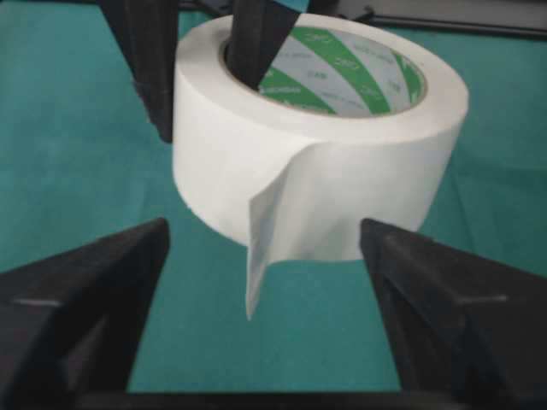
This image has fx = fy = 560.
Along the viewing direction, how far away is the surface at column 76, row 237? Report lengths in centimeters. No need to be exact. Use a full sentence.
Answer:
From the viewpoint of this photo, the surface at column 76, row 237 is 39 cm away.
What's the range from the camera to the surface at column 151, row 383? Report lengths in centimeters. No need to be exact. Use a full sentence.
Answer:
From where the picture was taken, the surface at column 151, row 383 is about 32 cm away.
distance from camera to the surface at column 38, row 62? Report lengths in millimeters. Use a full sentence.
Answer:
Seen from the camera, the surface at column 38, row 62 lies at a depth of 552 mm.
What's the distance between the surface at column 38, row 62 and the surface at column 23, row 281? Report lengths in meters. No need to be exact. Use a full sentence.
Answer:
The estimated distance from the surface at column 23, row 281 to the surface at column 38, row 62 is 0.52 m.
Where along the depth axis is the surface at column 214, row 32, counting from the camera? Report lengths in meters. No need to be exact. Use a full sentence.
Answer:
The distance from the camera to the surface at column 214, row 32 is 0.19 m.
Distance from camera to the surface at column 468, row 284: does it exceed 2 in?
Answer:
Yes
